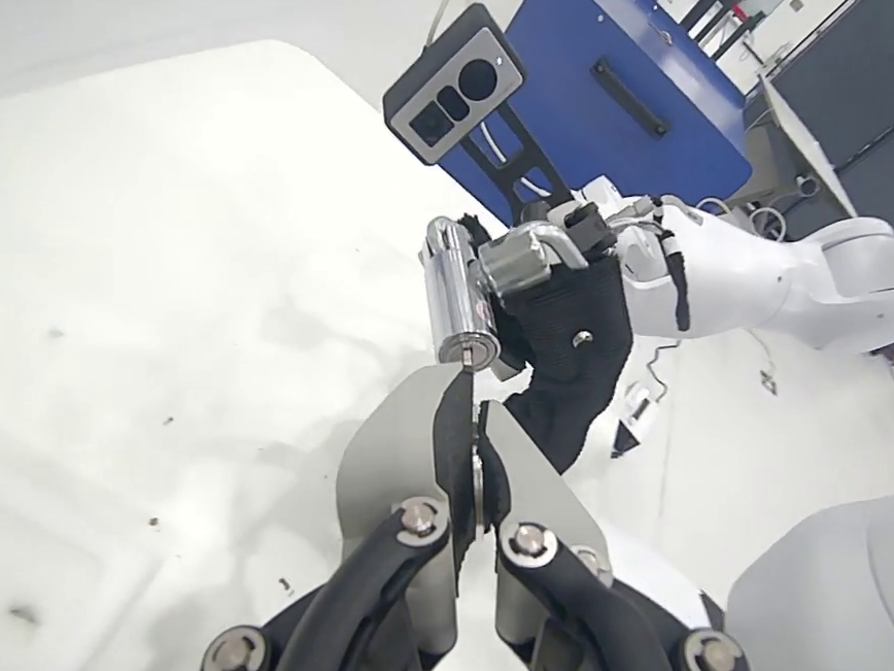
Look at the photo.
As far as I can tell, the key is 11.9 cm from the camera.
In this image, the depth of the chrome cylinder lock is roughly 14.9 cm.
The physical width of the chrome cylinder lock comes out to 1.7 cm.
The straight-line distance between the chrome cylinder lock @ (459, 296) and the key @ (478, 479) is 6.0 cm.
